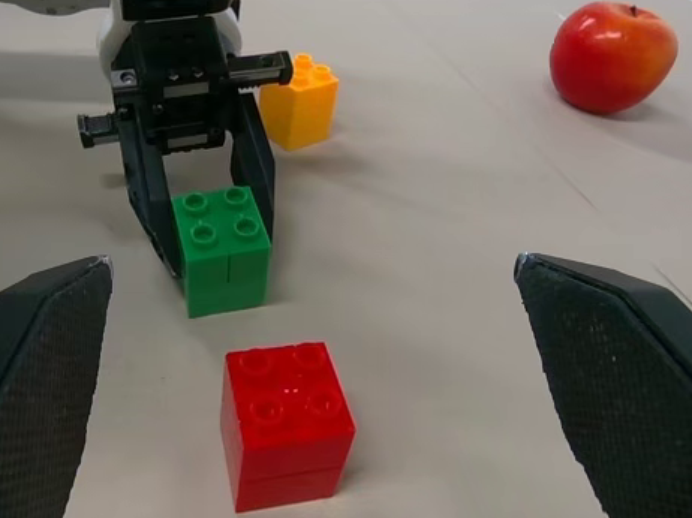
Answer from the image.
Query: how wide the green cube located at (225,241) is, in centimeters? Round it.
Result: 3 centimeters
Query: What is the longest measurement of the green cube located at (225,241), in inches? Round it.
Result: 2 inches
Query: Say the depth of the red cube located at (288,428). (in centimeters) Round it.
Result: 17 centimeters
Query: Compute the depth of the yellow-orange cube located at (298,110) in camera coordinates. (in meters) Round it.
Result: 0.32 meters
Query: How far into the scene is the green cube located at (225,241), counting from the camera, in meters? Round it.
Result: 0.22 meters
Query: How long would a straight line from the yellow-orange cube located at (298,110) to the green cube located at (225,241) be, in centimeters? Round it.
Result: 12 centimeters
